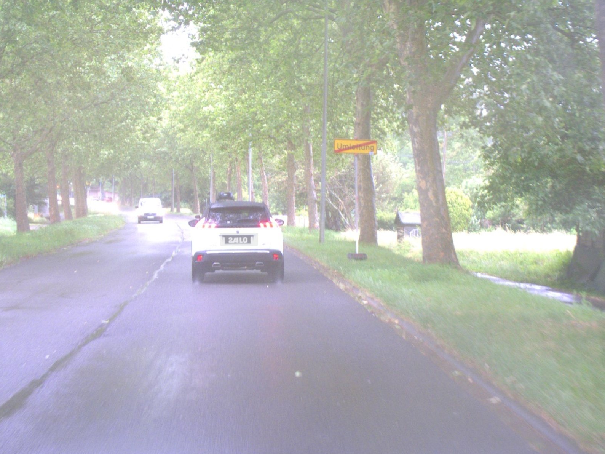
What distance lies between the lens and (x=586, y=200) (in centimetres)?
3292

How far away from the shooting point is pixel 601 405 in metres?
8.89

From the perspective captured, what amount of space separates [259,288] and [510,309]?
759 cm

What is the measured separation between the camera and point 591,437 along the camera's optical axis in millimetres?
7956

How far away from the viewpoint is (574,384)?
9.83 metres

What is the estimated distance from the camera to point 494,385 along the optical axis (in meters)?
10.9

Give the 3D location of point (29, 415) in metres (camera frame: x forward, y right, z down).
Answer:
(9.14, -1.92, 1.32)

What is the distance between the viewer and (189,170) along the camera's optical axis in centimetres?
2388

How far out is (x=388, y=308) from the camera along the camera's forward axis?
18657mm

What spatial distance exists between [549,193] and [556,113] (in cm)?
918

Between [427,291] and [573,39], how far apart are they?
35.1 feet

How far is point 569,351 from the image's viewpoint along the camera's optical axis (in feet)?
39.4

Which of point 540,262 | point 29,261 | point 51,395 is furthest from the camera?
point 540,262

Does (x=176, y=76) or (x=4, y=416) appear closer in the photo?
(x=4, y=416)

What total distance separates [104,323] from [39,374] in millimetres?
5304

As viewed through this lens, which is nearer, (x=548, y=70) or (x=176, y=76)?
(x=548, y=70)

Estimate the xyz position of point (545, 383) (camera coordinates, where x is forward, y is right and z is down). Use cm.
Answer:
(1000, 185, 119)

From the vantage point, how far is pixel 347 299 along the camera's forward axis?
66.1 feet

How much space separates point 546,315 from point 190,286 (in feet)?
31.9

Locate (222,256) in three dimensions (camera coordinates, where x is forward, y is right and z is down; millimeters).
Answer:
(23671, -1447, 524)

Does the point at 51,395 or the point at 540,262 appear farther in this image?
the point at 540,262

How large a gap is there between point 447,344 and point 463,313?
209cm

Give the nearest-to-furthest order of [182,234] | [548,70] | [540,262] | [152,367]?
1. [152,367]
2. [182,234]
3. [548,70]
4. [540,262]
